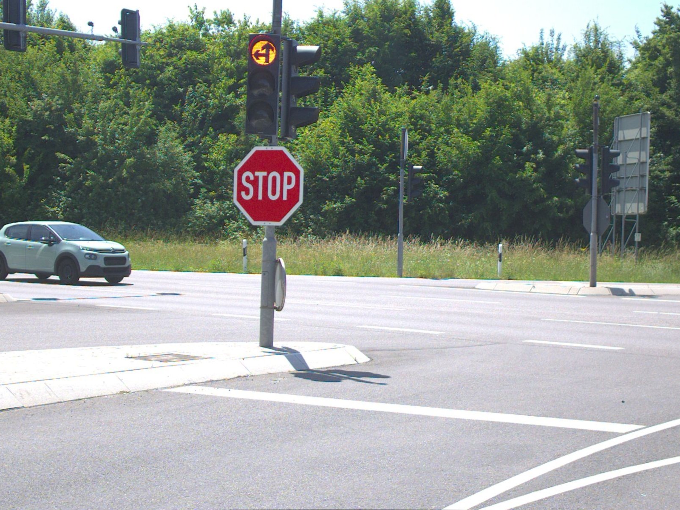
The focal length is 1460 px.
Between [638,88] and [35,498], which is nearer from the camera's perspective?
[35,498]

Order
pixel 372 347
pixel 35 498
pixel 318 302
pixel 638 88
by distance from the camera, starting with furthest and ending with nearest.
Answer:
pixel 638 88, pixel 318 302, pixel 372 347, pixel 35 498

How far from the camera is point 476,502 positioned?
8.31 metres

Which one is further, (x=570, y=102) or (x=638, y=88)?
(x=638, y=88)

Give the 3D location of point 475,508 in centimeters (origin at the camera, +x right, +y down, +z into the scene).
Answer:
(75, 139, 808)

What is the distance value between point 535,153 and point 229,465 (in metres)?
54.3

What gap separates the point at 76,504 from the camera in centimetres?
799

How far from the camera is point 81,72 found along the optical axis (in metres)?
64.0

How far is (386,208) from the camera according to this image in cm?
5961

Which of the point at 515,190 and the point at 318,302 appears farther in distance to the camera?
the point at 515,190

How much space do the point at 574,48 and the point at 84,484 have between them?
63469 mm

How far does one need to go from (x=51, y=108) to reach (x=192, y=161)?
258 inches

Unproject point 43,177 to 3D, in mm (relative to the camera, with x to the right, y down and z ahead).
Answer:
(-12875, -3333, 63090)

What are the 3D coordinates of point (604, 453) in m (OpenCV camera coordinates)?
(1.87, 1.39, 10.30)

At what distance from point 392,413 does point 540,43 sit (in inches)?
2326

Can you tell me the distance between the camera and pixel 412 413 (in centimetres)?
1237

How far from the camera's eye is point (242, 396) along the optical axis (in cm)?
1325

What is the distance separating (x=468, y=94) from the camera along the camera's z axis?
61883mm

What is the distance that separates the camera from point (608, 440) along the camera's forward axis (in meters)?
11.0

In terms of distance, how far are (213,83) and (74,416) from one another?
5502 cm

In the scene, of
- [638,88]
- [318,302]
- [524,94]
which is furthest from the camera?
[638,88]

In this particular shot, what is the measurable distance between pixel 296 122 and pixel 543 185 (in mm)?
14342

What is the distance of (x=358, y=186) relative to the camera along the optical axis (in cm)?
6002
